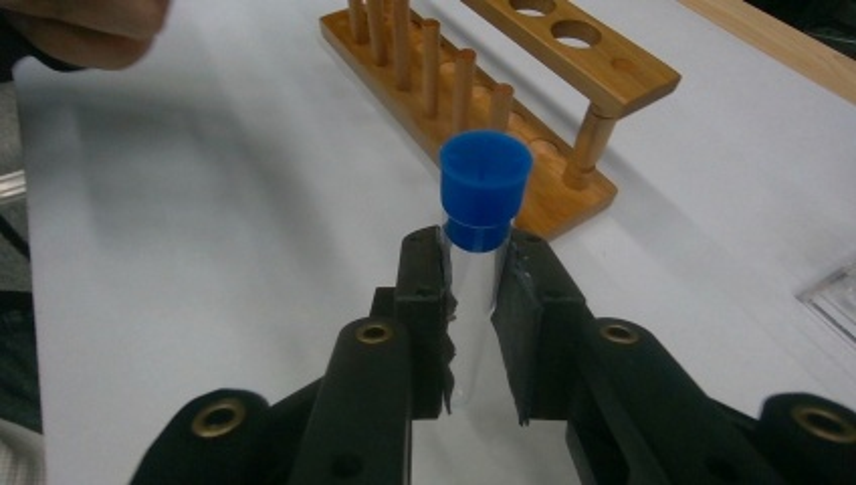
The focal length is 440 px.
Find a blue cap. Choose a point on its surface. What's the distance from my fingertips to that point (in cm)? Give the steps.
Where the fingertips would meet: at (462, 267), depth ≈ 11.2 cm
Blue cap: at (485, 188), depth ≈ 6.4 cm
Ahead = object depth - fingertip depth = 6.4 - 11.2 = -4.8 cm
Right of the fingertips ≈ 0.0 cm
Down from the fingertips ≈ -1.4 cm
Total distance = sqrt(ahead^2 + right^2 + down^2) = sqrt((-4.8)^2 + 0.0^2 + (-1.4)^2) = 5.0 cm
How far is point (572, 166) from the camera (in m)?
0.23
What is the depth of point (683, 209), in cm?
25.0
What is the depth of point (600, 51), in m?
0.19
